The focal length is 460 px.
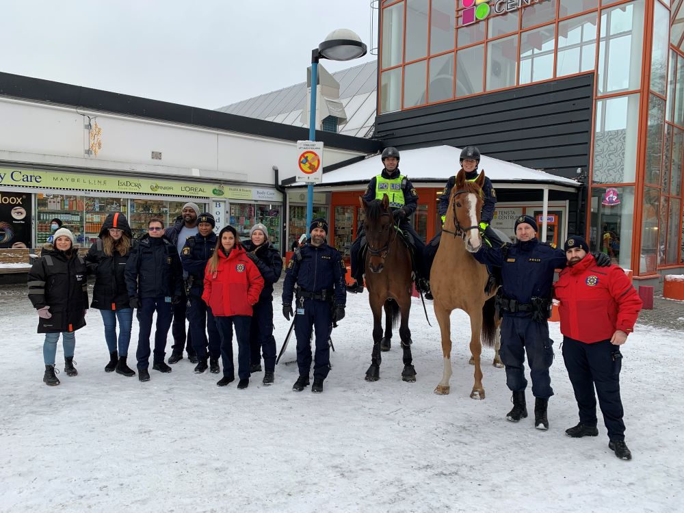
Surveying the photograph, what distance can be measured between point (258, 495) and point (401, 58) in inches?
687

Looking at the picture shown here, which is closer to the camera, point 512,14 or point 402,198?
point 402,198

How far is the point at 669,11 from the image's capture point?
42.3ft

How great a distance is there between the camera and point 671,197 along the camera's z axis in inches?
550

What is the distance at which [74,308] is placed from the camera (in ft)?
16.6

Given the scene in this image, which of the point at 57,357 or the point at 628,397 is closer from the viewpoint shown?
the point at 628,397

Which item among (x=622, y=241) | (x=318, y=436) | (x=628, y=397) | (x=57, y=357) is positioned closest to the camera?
(x=318, y=436)

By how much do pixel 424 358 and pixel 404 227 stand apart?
1.96 metres

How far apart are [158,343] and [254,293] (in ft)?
4.95

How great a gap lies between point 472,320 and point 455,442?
1494 mm

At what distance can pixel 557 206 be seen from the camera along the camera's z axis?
13906 millimetres

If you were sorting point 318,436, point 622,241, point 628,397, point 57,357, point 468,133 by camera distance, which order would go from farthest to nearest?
1. point 468,133
2. point 622,241
3. point 57,357
4. point 628,397
5. point 318,436

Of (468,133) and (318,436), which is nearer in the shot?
(318,436)

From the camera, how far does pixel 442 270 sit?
506cm

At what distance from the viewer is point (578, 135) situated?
43.7ft

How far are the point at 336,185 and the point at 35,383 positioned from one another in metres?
10.4

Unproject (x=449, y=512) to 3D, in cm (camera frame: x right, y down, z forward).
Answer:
(67, 161, 288)

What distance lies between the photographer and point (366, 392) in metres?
5.08

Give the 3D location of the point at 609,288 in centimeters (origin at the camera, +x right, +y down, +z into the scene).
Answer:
(211, 25, 363)

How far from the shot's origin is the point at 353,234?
16875 millimetres

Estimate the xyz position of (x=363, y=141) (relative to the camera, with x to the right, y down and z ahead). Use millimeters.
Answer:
(836, -4443, 17828)

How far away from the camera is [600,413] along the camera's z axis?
4.56 metres

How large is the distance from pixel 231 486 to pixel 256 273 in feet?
7.90
